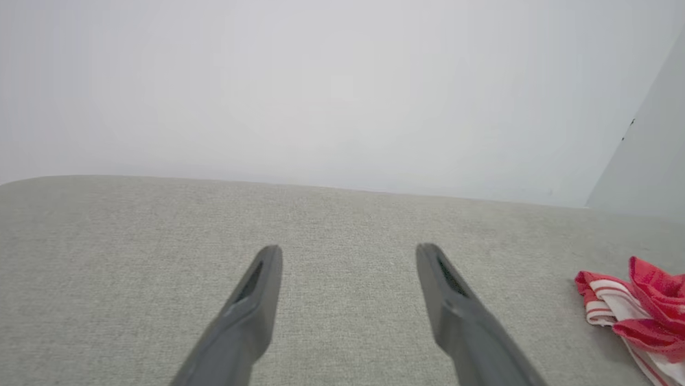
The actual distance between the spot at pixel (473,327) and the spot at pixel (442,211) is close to 36.5 cm.
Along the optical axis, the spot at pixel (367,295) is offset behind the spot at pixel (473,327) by 19.9 cm.
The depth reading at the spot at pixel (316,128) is 58.5 cm.
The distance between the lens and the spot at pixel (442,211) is 42.4 cm.
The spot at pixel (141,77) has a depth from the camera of 50.9 cm.
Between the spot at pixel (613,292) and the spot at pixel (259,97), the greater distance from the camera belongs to the spot at pixel (259,97).
